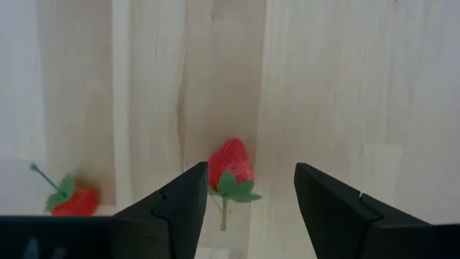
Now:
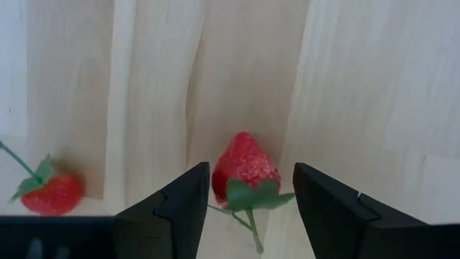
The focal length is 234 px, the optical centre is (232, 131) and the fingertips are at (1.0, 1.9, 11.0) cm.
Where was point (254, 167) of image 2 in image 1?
[242, 165]
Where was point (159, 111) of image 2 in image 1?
[156, 124]
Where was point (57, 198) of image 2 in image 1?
[78, 208]
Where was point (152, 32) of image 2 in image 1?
[145, 61]
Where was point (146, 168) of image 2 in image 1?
[149, 175]
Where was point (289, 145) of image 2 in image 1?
[261, 143]
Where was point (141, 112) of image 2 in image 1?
[141, 128]
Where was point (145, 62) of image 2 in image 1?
[141, 86]
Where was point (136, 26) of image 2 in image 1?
[132, 58]
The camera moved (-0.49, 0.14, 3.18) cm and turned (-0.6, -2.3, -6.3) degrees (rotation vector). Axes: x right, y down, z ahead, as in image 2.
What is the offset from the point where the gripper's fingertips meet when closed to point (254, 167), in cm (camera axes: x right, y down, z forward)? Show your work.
Match in image 1: (242, 165)
Lens distortion: small
Without the rotation = (242, 165) rotated by (0.6, 2.3, 6.3) degrees = (248, 164)
Shift in x = 248 - 254 = -6 px, too small to triangulate
Depth ≈ 10.0 cm
Right of the camera = (x - centre x) × depth / focal length = (254 - 232) × 10.0 / 234 = 0.9 cm
Down from the camera = (y - centre y) × depth / focal length = (167 - 131) × 10.0 / 234 = 1.5 cm
From the fingertips = (right, down, depth) - fingertips = (0.9, 1.5, 10.0) - (1.0, 1.9, 11.0) = (-0.1, -0.4, -1.0) cm
Between the fingers? yes
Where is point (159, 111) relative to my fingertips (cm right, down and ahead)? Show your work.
Match in image 1: (156, 124)
Lens distortion: small
Without the rotation = (156, 124) rotated by (0.6, 2.3, 6.3) degrees = (168, 114)
Shift in x = 168 - 159 = 9 px, too small to triangulate
Depth ≈ 12.2 cm
Right of the camera = (x - centre x) × depth / focal length = (159 - 232) × 12.2 / 234 = -3.8 cm
Down from the camera = (y - centre y) × depth / focal length = (111 - 131) × 12.2 / 234 = -1.0 cm
From the fingertips = (right, down, depth) - fingertips = (-3.8, -1.0, 12.2) - (1.0, 1.9, 11.0) = (-4.8, -2.9, 1.2) cm
Between the fingers? no
